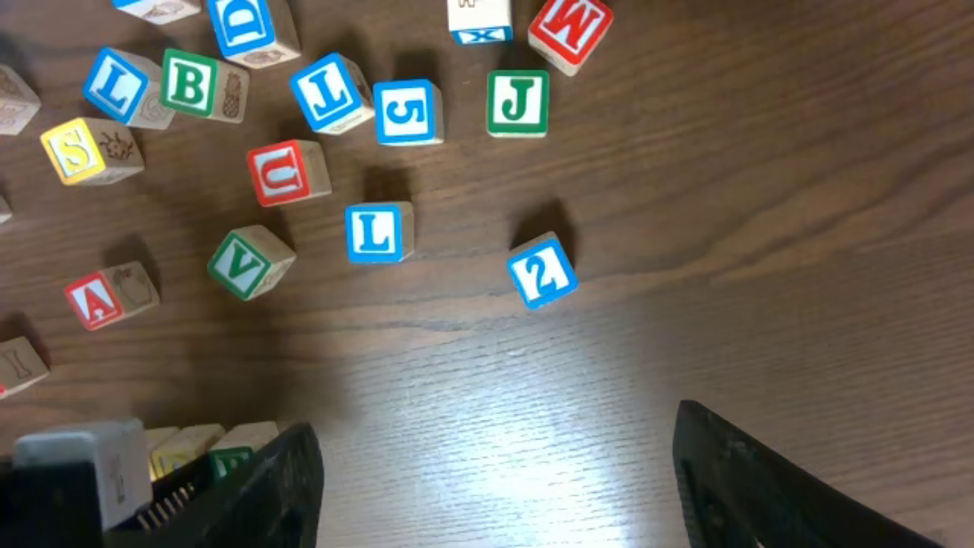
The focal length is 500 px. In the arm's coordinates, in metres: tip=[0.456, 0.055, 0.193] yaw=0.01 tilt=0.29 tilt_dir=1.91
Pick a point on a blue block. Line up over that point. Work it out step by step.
Blue block: at (539, 267)
Where the gripper would land: (515, 289)
Error right in the picture ≈ 0.012 m
Error up in the picture ≈ 0.013 m
Picture right, in the arm's axes = (cos(yaw), sin(yaw)) = (cos(0.01), sin(0.01)) = (1.000, 0.010)
Picture up, in the arm's axes = (-sin(yaw), cos(yaw)) = (-0.010, 1.000)
Move = error right × picture right + error up × picture up = 0.012 × (1.000, 0.010) + 0.013 × (-0.010, 1.000) = (0.012, 0.013) m
New position = tip + move = (0.456, 0.055) + (0.012, 0.013) = (0.468, 0.068) m
Distance to move = √(0.012² + 0.013²) = 0.018 m
Lined up to begin with (within 0.02 m)? 0.018 < 0.02, so yes
